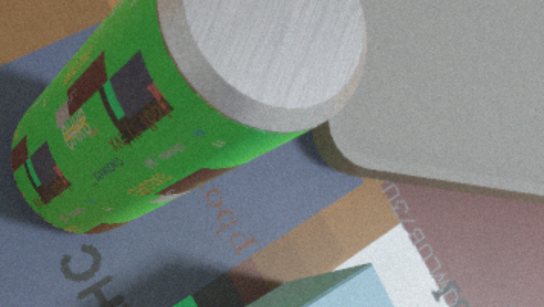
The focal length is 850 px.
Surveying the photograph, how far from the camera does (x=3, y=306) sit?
26.9 centimetres

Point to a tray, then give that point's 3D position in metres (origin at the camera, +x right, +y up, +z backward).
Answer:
(466, 67), at (0.086, 0.038, -0.403)

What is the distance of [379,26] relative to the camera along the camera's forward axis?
1.256 feet

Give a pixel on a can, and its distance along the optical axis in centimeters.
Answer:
[194,72], 17.5 centimeters

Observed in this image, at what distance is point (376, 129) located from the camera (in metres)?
0.37

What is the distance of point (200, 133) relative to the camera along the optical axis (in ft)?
0.62

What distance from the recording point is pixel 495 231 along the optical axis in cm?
39.0

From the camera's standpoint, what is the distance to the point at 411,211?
36.9cm
